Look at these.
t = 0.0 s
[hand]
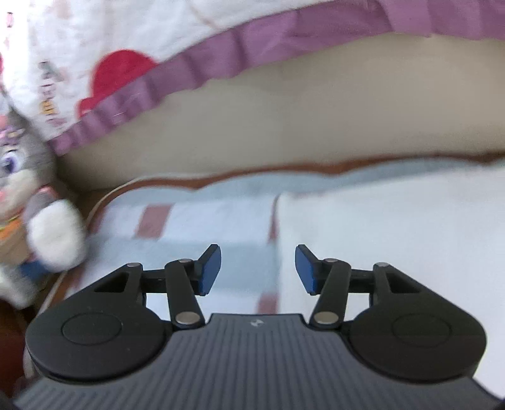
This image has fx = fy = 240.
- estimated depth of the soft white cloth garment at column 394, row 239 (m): 0.217
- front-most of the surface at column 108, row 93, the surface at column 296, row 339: surface at column 296, row 339
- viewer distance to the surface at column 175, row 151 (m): 0.316
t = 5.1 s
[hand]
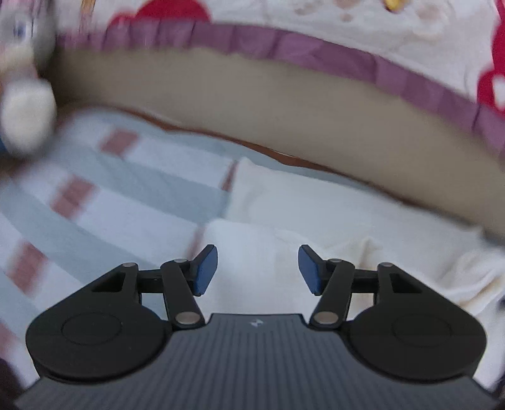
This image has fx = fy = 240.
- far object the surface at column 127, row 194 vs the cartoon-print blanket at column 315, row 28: surface at column 127, row 194
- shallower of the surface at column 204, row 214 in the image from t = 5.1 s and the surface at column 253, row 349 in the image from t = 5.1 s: surface at column 253, row 349 in the image from t = 5.1 s
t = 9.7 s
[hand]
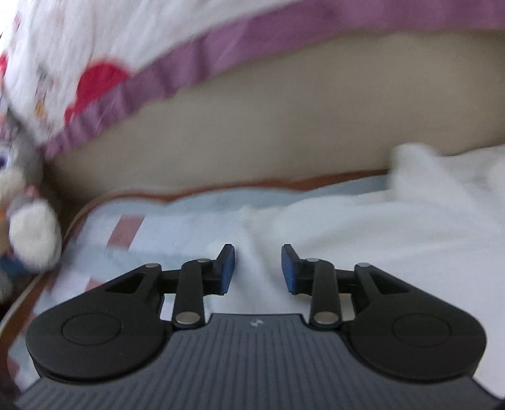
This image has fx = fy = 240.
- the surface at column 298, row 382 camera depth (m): 0.040
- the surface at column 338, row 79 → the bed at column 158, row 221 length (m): 0.314
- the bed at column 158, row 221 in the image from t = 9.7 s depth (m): 0.345
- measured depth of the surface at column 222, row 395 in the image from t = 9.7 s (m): 0.037
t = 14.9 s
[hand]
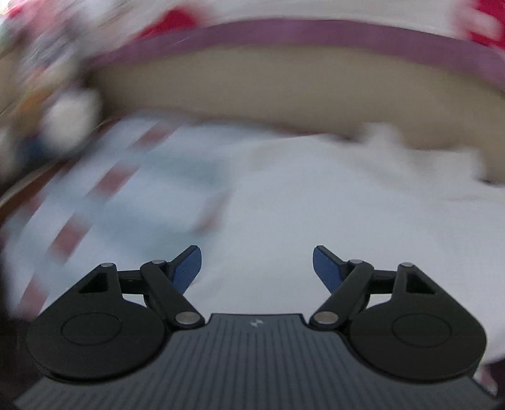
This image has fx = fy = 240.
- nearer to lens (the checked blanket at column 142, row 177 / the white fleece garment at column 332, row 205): white fleece garment
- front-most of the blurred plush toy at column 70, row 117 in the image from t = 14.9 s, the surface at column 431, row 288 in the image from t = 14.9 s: surface at column 431, row 288 in the image from t = 14.9 s
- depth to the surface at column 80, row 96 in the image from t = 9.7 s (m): 0.261
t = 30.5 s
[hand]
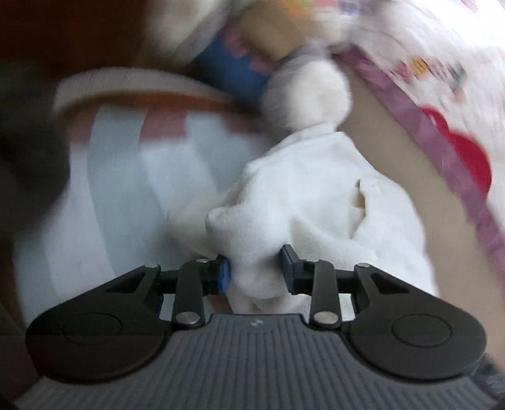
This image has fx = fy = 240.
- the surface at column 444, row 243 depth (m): 0.353
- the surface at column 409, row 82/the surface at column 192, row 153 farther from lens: surface at column 409, row 82
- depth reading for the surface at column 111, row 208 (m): 0.175
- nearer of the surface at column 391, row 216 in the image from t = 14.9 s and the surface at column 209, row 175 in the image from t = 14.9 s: surface at column 391, row 216 in the image from t = 14.9 s
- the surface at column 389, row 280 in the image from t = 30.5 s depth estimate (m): 0.084
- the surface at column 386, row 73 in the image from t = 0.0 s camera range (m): 0.176
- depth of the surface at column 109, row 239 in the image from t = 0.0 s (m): 0.382
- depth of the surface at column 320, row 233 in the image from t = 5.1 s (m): 0.332
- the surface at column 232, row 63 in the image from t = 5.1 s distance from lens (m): 0.301
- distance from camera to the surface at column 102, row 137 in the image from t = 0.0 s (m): 0.295
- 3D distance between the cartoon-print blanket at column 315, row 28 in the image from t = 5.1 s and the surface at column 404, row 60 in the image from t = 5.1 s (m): 0.126
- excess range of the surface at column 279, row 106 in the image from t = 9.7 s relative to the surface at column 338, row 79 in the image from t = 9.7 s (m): 0.040
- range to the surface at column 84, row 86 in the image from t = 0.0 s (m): 0.221
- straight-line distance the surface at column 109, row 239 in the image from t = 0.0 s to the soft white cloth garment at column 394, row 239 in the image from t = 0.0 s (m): 0.457
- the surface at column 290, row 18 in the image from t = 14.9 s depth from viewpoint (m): 0.266
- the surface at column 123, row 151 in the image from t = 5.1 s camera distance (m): 0.374
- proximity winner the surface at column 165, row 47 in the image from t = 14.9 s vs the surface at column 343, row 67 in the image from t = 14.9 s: surface at column 343, row 67 in the image from t = 14.9 s
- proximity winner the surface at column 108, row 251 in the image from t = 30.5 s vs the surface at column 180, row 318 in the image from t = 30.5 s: surface at column 180, row 318 in the image from t = 30.5 s
